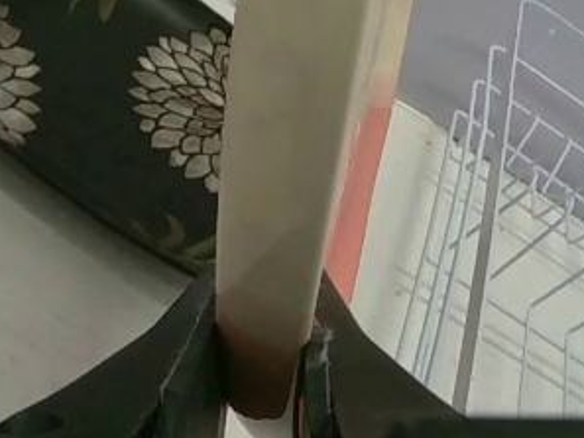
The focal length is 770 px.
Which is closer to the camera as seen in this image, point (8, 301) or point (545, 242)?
point (8, 301)

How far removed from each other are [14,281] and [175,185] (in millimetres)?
101

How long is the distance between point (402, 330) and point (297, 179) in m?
0.352

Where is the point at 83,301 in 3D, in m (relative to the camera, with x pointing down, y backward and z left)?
(0.037, -0.347, 0.093)

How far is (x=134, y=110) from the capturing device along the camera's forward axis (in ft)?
1.399

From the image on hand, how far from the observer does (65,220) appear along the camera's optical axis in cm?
36.9

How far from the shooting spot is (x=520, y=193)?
1.930ft

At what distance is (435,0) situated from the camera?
0.570m

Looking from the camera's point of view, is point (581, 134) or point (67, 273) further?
point (581, 134)

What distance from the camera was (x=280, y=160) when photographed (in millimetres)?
92

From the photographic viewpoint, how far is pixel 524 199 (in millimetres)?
587

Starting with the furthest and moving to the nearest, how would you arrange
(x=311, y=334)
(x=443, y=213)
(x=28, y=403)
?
(x=443, y=213), (x=28, y=403), (x=311, y=334)

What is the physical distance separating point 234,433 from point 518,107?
0.370 metres

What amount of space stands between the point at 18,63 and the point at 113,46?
6.4 cm

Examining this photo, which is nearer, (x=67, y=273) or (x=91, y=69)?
(x=67, y=273)

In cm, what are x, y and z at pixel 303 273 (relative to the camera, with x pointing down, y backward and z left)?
(0.7, -10.2, -0.2)

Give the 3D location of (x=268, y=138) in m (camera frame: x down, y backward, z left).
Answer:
(-0.010, -0.091, 0.003)

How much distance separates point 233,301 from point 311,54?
3.9cm

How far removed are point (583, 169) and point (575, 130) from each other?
0.035 meters

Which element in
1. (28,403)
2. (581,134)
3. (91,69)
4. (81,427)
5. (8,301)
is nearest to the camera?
(81,427)

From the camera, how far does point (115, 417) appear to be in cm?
7.8

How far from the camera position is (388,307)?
17.29 inches

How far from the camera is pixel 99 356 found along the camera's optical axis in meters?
0.335
